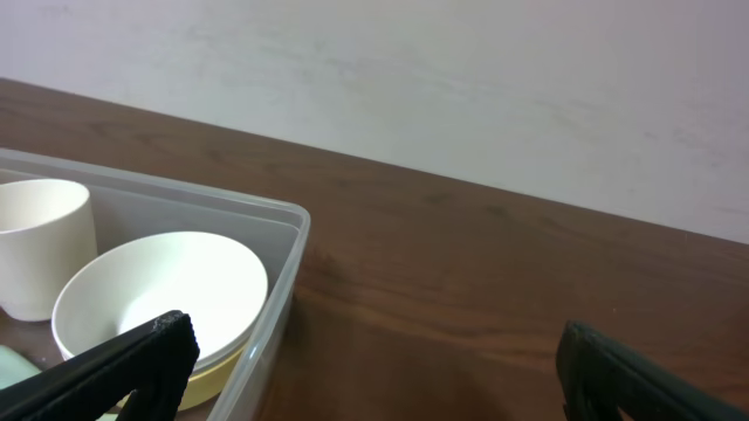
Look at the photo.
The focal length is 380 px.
Operator: Figure out the distance from the fingertips to the white bowl seen at <191, 273>. In meters, please. Digits only.
Robot: 0.223
Operator: How far do I shift left or right to line up with the white cup seen at <48, 234> in meters?
Robot: left by 0.207
Operator: Say how far the tool tip is from the container seen at <146, 205>. In meters, please. Digits only.
Robot: 0.258
